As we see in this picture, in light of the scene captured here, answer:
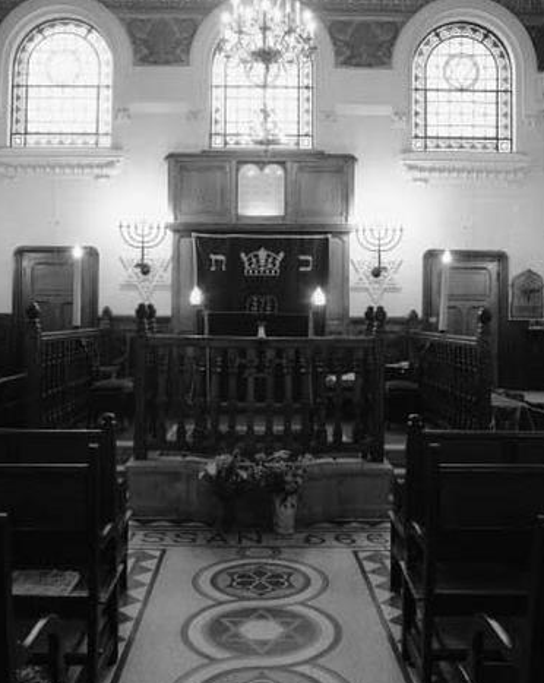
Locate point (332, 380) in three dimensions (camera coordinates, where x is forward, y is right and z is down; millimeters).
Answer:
(7524, 670, 433)

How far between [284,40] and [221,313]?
3.64 meters

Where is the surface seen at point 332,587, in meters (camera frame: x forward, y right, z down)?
(4.29, 0.38, 1.52)

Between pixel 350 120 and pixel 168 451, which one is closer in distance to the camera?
pixel 168 451

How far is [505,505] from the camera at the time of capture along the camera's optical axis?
2.84 metres

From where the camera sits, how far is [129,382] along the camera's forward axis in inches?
336

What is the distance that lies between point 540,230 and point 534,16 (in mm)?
3446

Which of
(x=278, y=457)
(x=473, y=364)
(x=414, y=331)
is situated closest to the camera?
(x=278, y=457)

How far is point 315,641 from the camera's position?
356cm

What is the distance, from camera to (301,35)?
283 inches

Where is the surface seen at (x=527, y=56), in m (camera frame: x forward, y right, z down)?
(10.66, 4.06, -4.54)

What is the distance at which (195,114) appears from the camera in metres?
10.5

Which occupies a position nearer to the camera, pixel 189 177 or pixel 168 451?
pixel 168 451

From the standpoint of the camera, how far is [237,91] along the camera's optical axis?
10.7 m

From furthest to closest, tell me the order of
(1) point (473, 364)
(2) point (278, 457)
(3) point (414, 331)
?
(3) point (414, 331) > (1) point (473, 364) > (2) point (278, 457)

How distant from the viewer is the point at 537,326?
10219 millimetres

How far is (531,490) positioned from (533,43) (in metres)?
10.1

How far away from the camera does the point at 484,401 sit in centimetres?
627

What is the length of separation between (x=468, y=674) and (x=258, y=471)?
116 inches

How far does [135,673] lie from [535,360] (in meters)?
8.70

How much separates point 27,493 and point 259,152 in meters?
8.37

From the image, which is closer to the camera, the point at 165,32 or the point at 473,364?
the point at 473,364

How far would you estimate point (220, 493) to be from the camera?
5203 mm
